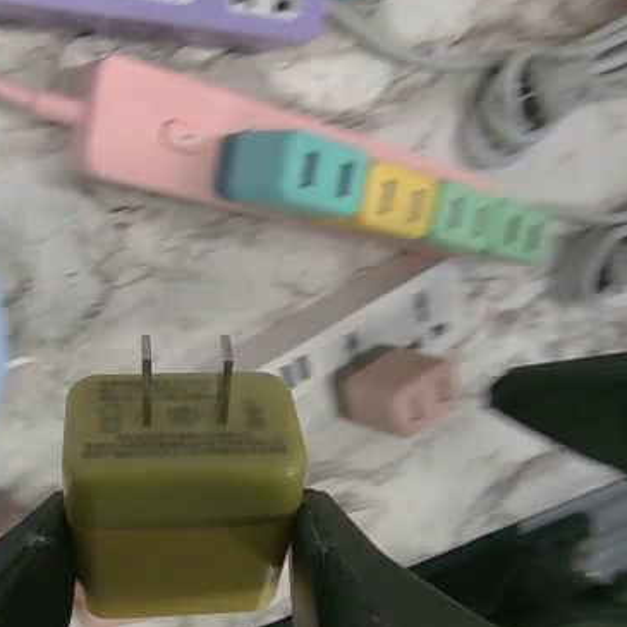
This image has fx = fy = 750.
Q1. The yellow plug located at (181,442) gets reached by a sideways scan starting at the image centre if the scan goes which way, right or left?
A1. Left

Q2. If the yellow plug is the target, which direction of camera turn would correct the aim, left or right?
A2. Left

